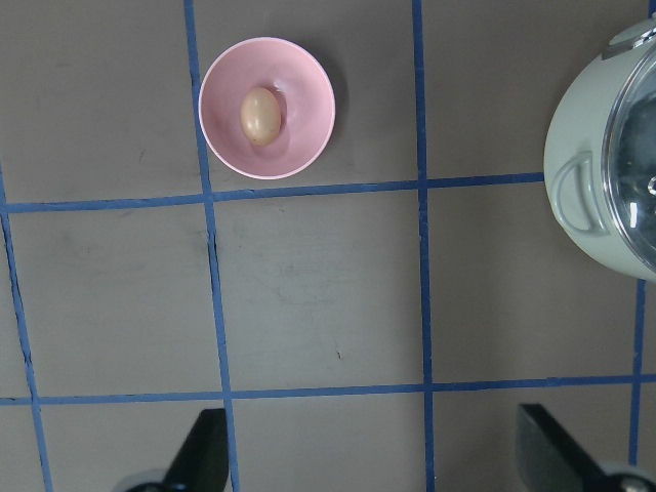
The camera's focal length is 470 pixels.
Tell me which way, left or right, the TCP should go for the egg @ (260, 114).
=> left
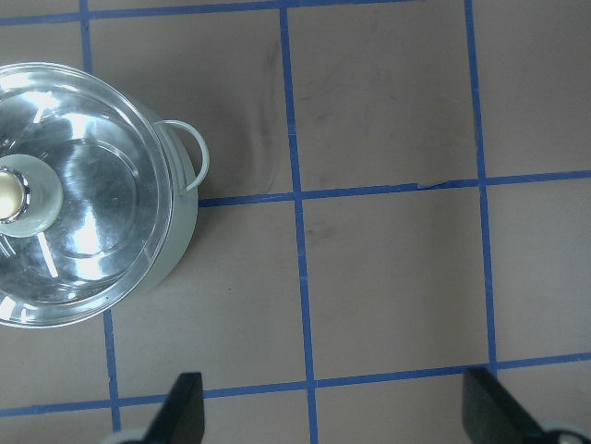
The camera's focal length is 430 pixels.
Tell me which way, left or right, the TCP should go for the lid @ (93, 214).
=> left
